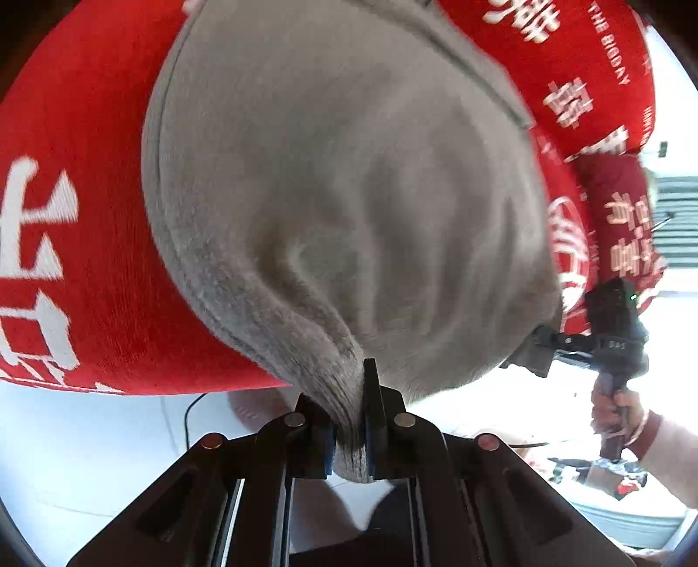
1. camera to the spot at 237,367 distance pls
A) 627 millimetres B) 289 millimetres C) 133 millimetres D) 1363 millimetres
C) 133 millimetres
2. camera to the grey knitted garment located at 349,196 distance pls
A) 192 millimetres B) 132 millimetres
B) 132 millimetres
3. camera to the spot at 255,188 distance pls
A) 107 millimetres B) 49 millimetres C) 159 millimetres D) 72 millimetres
A) 107 millimetres
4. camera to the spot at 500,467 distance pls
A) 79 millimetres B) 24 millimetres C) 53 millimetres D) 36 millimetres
C) 53 millimetres
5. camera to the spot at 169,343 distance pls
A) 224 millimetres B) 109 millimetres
B) 109 millimetres
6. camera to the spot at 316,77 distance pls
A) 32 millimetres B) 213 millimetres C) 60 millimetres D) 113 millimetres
D) 113 millimetres
